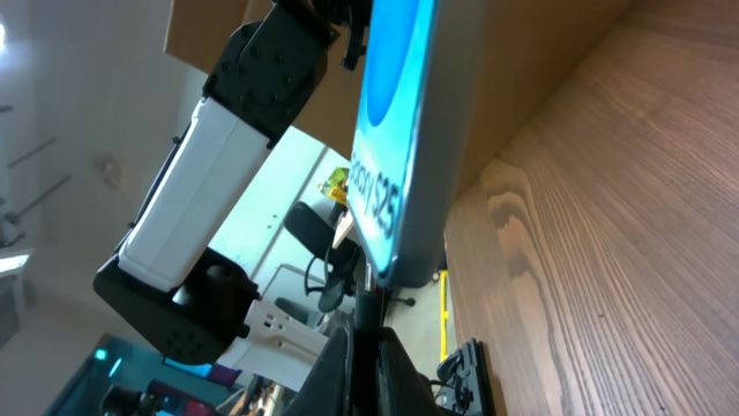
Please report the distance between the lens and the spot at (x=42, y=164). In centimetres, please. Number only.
281

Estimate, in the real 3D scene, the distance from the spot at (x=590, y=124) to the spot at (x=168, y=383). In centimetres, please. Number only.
215

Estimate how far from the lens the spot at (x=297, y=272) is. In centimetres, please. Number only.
323

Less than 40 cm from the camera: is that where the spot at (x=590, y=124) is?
no

